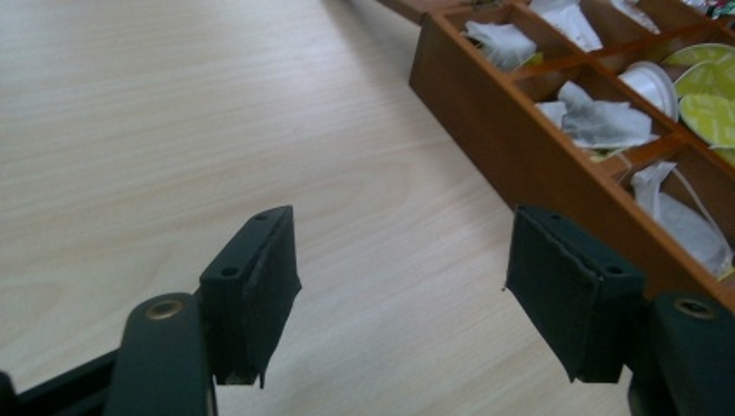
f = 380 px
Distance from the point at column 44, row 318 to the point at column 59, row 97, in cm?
Roughly 13.0 centimetres in a straight line.
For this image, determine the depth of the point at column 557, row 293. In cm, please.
It's roughly 7.9 centimetres from the lens.
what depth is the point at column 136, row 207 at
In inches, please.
Around 7.0 inches.
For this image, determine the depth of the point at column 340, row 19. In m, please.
0.290 metres from the camera.
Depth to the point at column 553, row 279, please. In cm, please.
8.0 centimetres.
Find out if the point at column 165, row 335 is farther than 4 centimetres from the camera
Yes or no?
Yes
